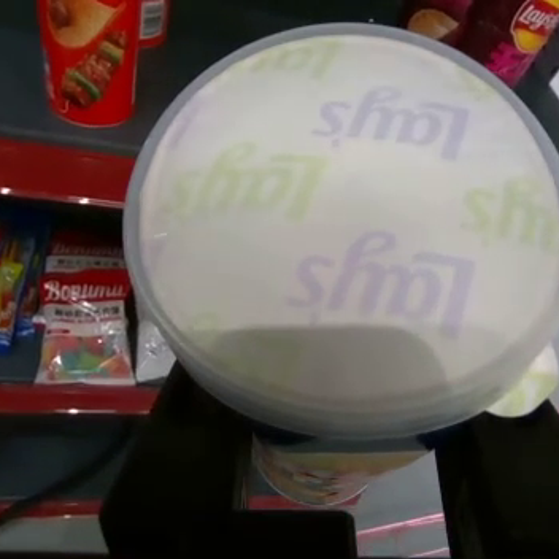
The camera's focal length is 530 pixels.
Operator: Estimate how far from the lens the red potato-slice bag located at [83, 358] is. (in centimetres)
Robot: Roughly 72.6cm.
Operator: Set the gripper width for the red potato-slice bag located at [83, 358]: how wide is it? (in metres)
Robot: Something like 0.108m.
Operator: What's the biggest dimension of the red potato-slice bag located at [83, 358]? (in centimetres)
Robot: 16.5cm or so.
